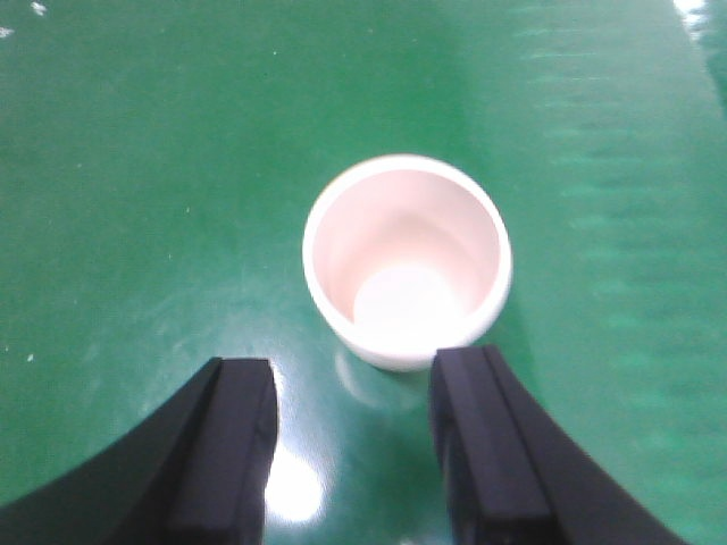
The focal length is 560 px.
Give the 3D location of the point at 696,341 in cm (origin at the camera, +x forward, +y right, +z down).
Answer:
(29.7, 18.2, 5.0)

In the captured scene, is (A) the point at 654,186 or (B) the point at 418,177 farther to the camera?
(A) the point at 654,186

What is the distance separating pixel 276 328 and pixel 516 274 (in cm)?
13.7

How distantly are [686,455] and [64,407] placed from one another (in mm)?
318

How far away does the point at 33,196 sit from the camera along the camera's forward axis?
0.348m

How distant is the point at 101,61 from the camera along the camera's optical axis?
386mm

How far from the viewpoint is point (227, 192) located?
344 mm

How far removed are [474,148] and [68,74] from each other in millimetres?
275

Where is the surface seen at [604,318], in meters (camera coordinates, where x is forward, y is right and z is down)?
(0.304, 0.137, 0.039)

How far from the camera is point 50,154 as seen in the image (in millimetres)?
360

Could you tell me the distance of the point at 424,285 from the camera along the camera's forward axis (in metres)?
0.312

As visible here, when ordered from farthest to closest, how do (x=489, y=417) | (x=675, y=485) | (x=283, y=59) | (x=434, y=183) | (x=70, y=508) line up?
(x=283, y=59) → (x=675, y=485) → (x=434, y=183) → (x=489, y=417) → (x=70, y=508)

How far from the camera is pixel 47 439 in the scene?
29.4cm

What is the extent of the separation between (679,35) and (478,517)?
398 mm

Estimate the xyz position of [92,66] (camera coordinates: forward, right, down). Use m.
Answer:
(0.385, -0.176, -0.123)

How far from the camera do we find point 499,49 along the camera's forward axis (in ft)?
1.231

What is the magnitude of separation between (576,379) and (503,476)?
0.241 m

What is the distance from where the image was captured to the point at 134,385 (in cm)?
30.3

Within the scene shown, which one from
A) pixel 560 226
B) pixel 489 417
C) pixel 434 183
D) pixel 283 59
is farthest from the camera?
pixel 283 59

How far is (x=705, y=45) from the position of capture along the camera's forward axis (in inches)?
14.43

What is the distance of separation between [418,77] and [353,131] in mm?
59

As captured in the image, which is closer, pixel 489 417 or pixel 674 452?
pixel 489 417

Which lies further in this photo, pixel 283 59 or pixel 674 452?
pixel 283 59
